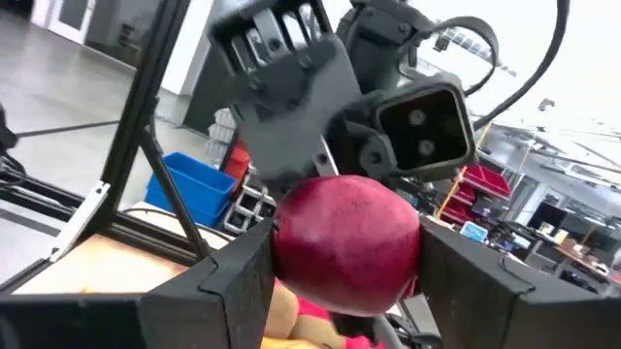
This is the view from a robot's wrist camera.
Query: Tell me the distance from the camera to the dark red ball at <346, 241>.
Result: roughly 8.8 cm
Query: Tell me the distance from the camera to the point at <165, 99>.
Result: roughly 542.0 cm
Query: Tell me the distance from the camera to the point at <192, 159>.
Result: roughly 259.4 cm
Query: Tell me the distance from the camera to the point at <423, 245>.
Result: roughly 9.2 cm
